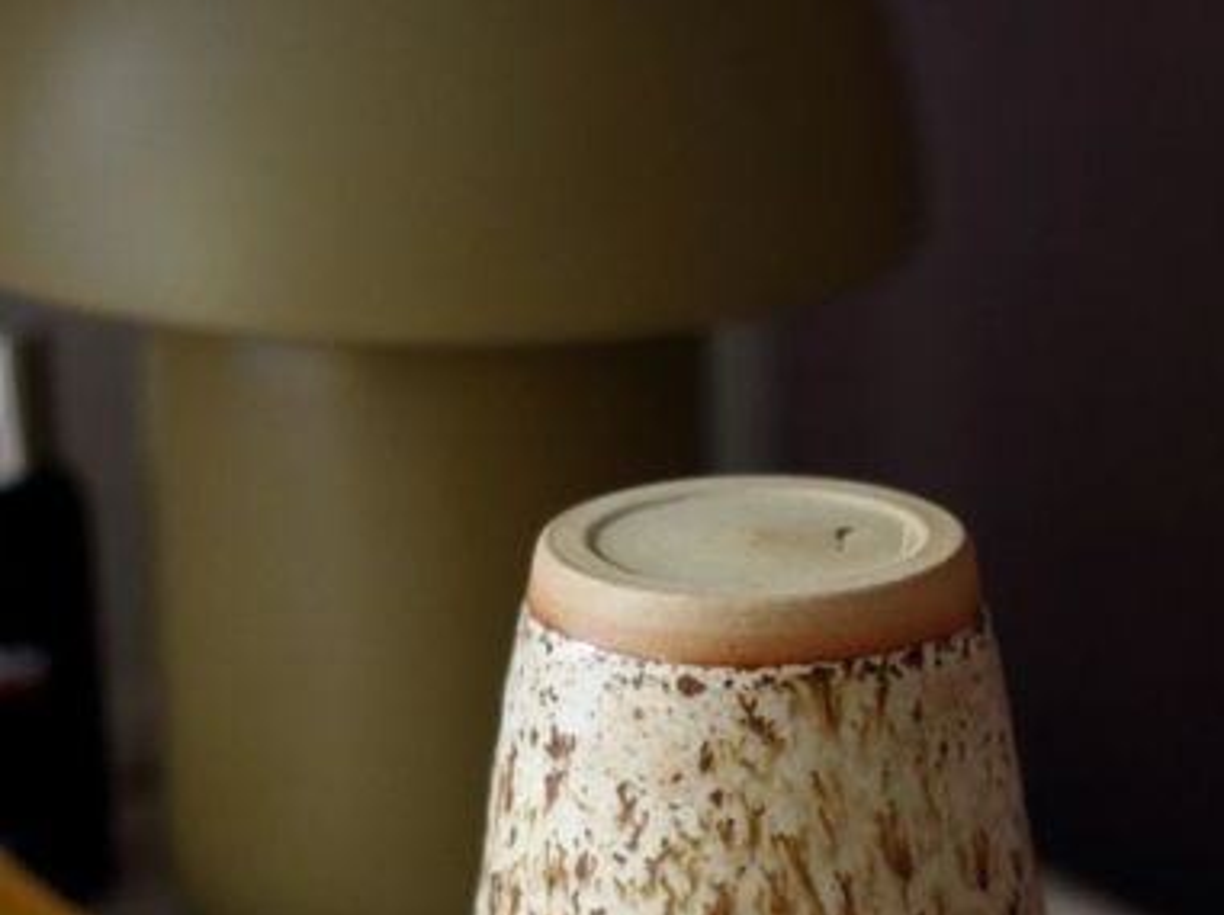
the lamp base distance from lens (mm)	942
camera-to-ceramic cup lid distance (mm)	742
